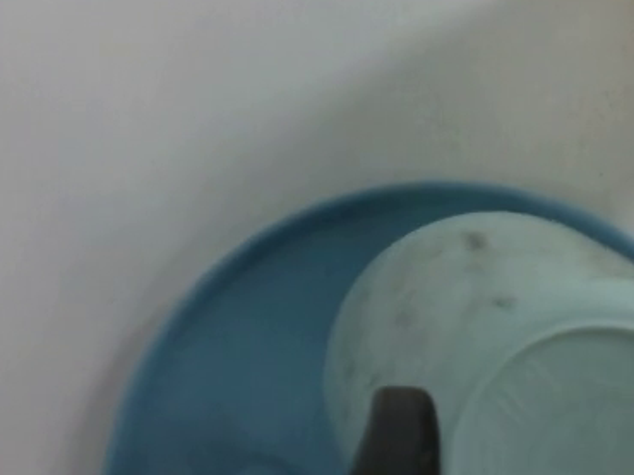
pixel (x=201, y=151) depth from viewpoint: 319mm.
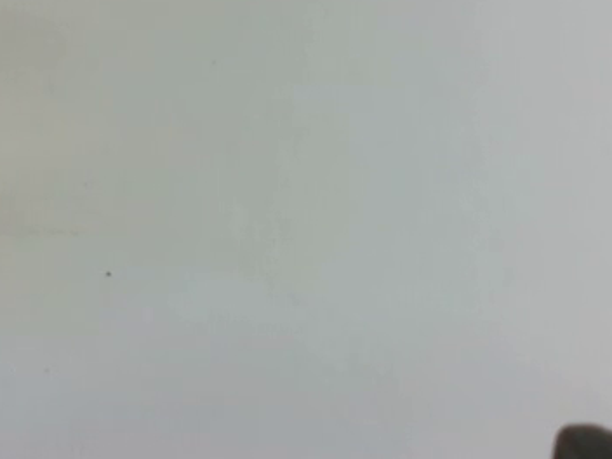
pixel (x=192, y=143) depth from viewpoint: 402mm.
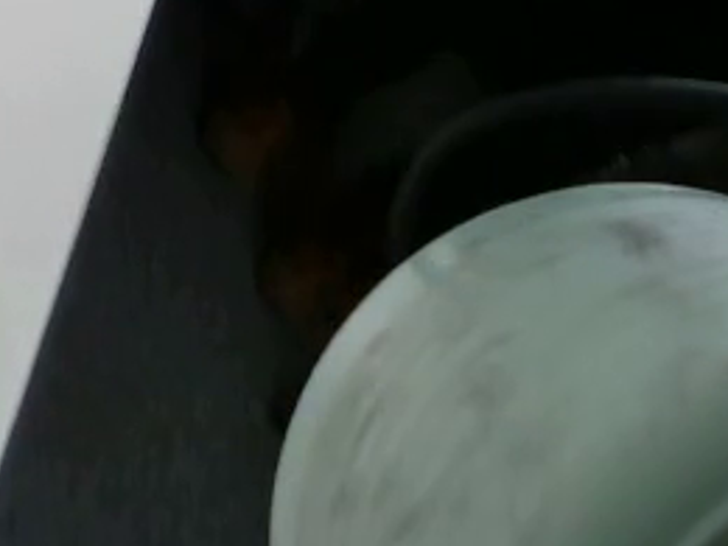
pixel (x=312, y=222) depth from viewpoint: 2308mm.
